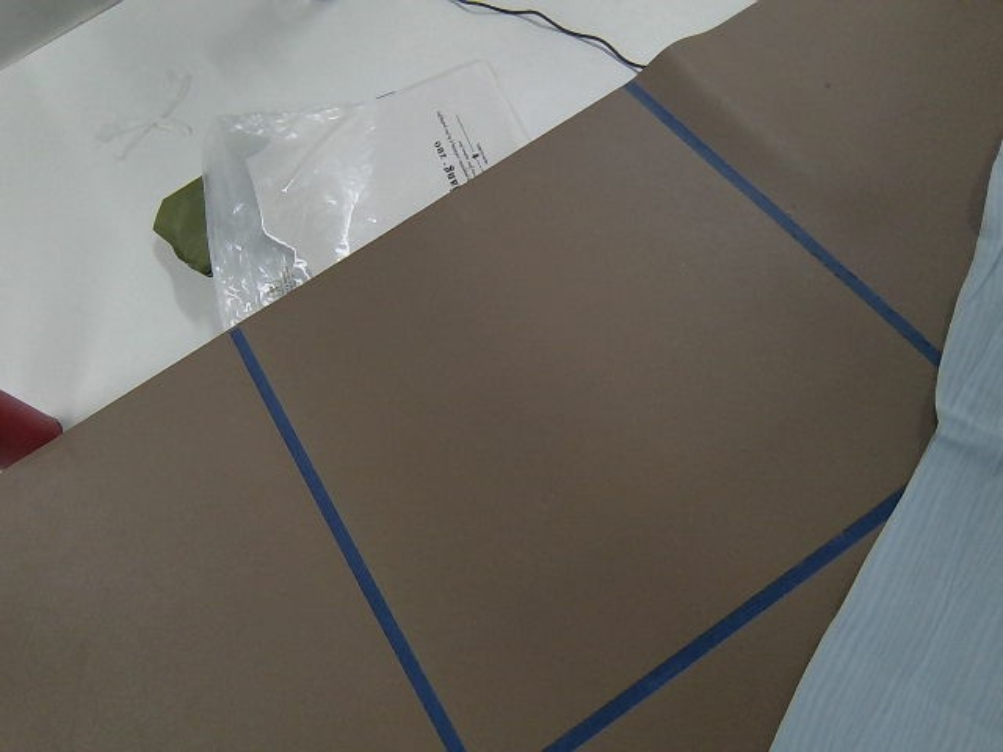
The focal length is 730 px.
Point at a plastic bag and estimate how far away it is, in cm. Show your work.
Position in the image: (304, 187)
Endpoints: (209, 232), (484, 64)
Span in the image = sqrt((484 - 209)**2 + (232 - 64)**2) = 322 px
Real span ~ 35.9 cm
Depth = focal length * real span / span in the image = 730 * 35.9 / 322 = 81.4 cm
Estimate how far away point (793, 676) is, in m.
0.42
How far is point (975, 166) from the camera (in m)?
0.55
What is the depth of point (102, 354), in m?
0.73
